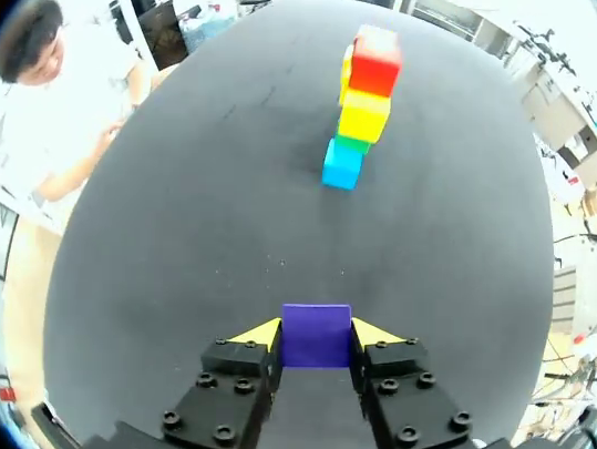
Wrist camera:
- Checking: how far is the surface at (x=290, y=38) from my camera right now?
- Approx. 32 cm.
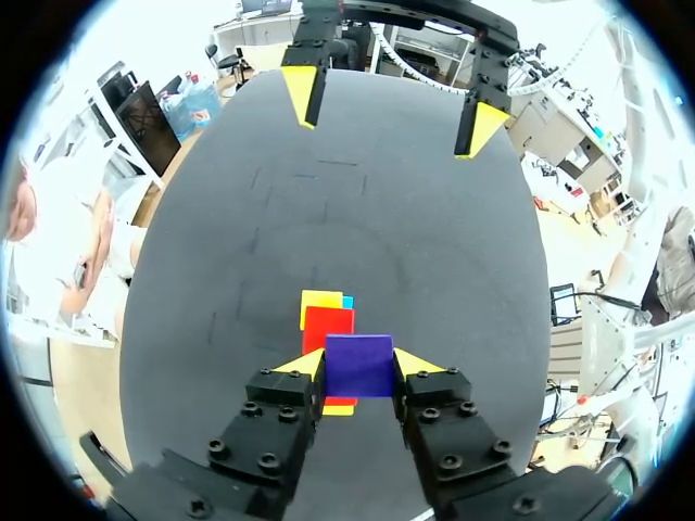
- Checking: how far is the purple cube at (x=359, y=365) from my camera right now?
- Approx. 10 cm.
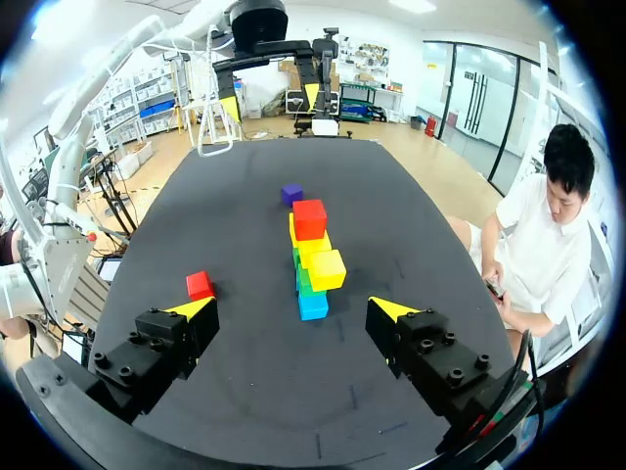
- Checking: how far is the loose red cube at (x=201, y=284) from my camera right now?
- Approx. 24 cm.
